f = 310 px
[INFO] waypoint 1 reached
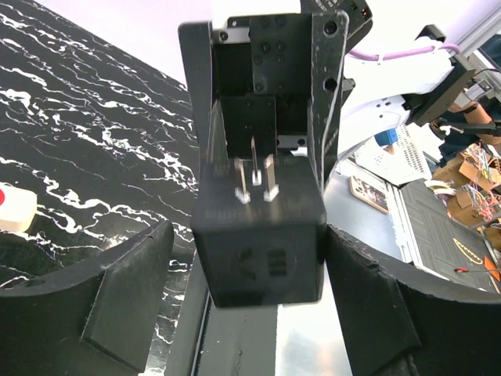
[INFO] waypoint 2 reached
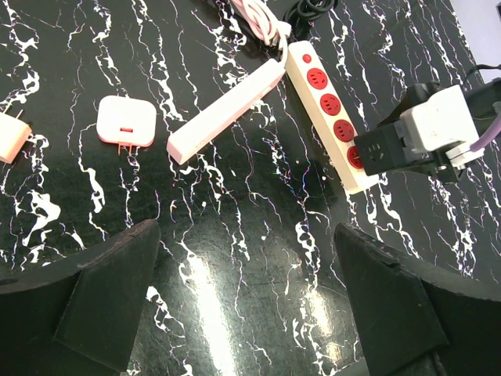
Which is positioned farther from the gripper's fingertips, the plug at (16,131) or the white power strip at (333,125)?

The white power strip

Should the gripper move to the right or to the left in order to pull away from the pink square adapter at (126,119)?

Right

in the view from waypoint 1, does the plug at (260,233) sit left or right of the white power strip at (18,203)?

Right

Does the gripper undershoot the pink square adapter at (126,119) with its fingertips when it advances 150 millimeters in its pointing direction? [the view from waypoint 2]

Yes

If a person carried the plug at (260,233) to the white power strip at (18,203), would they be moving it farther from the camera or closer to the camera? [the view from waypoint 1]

Farther

